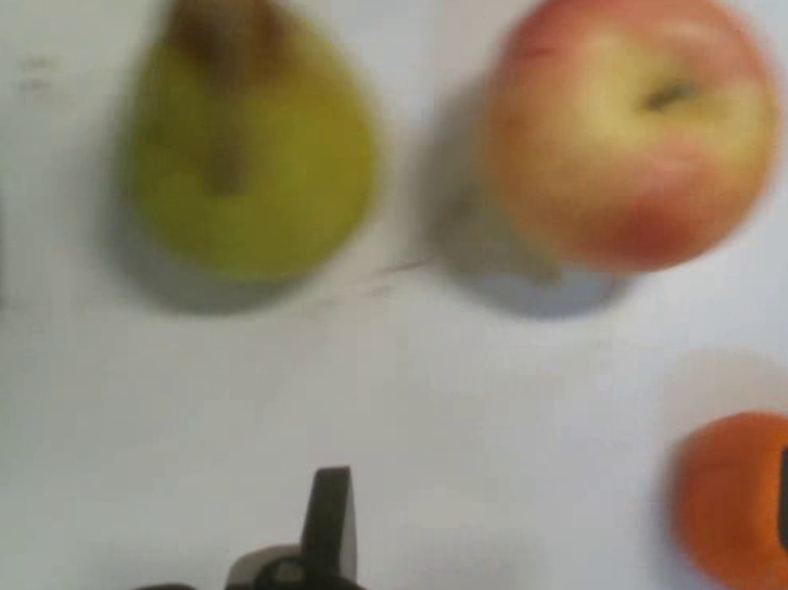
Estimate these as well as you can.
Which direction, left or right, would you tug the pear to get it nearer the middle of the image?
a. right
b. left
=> a.
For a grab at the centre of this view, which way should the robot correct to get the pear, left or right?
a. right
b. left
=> b.
